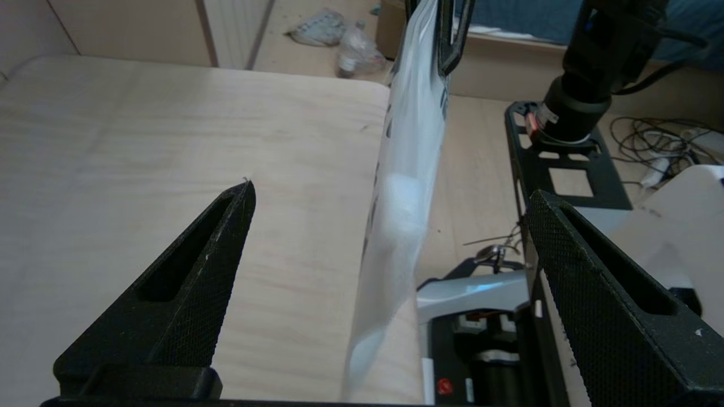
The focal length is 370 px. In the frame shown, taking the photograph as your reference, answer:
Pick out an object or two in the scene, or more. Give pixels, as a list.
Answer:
- bag (404, 170)

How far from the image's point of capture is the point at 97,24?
32.5cm

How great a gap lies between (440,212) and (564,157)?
593mm

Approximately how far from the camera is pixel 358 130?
33.4cm

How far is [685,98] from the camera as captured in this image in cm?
145.1

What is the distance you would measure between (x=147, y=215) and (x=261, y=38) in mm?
1452

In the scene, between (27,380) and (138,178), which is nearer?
(27,380)

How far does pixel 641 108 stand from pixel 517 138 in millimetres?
1332

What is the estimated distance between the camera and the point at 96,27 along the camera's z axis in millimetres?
328

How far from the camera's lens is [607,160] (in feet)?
1.83

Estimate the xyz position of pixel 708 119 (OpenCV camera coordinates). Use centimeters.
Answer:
(147.6, -38.1, 153.3)

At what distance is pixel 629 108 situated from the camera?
1.50m

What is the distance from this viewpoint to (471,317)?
796mm

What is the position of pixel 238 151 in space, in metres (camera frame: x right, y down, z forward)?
(-0.102, -0.049, 0.307)

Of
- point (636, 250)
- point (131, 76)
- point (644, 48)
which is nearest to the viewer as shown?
point (636, 250)

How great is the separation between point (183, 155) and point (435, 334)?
0.62 metres

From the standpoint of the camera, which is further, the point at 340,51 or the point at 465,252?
the point at 340,51

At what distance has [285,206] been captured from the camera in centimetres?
28.1
